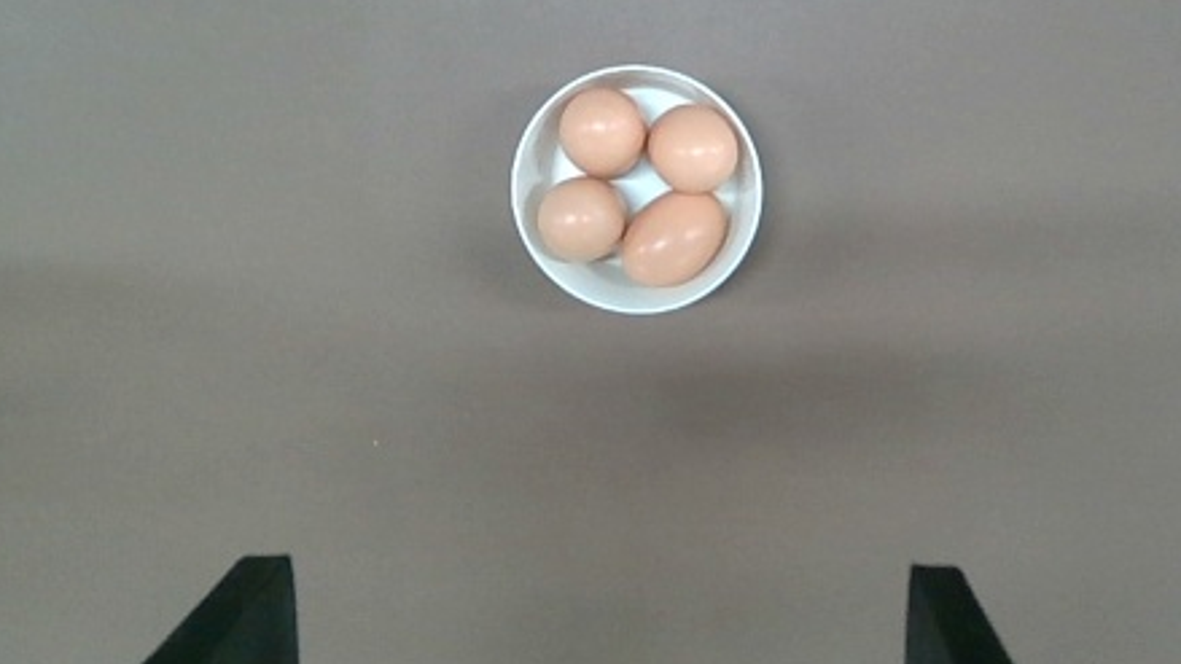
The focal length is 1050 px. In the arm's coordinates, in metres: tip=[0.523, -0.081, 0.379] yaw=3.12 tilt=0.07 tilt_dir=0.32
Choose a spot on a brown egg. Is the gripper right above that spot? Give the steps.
Brown egg: pixel (676, 235)
Where the gripper would land: (698, 233)
Error right in the image ≈ -0.010 m
Error up in the image ≈ -0.001 m
Image right, in the arm's axes = (cos(yaw), sin(yaw)) = (cos(3.12), sin(3.12)) = (-1.000, 0.022)
Image up, in the arm's axes = (-sin(yaw), cos(yaw)) = (-0.022, -1.000)
Move = error right × image right + error up × image up = -0.010 × (-1.000, 0.022) + (-0.001) × (-0.022, -1.000) = (0.010, 0.001) m
New position = tip + move = (0.523, -0.081) + (0.010, 0.001) = (0.533, -0.080) m
Length of the move = √(0.010² + 0.001²) = 0.010 m
Lined up (within 0.02 m)? 0.010 < 0.02, so yes
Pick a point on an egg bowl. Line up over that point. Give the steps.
Egg bowl: pixel (657, 92)
Where the gripper would land: (698, 233)
Error right in the image ≈ -0.020 m
Error up in the image ≈ 0.066 m
Image right, in the arm's axes = (cos(yaw), sin(yaw)) = (cos(3.12), sin(3.12)) = (-1.000, 0.022)
Image up, in the arm's axes = (-sin(yaw), cos(yaw)) = (-0.022, -1.000)
Move = error right × image right + error up × image up = -0.020 × (-1.000, 0.022) + 0.066 × (-0.022, -1.000) = (0.019, -0.066) m
New position = tip + move = (0.523, -0.081) + (0.019, -0.066) = (0.542, -0.147) m
Length of the move = √(0.019² + (-0.066)²) = 0.069 m
Lined up before moving (within 0.02 m)? 0.069 ≥ 0.02, so no
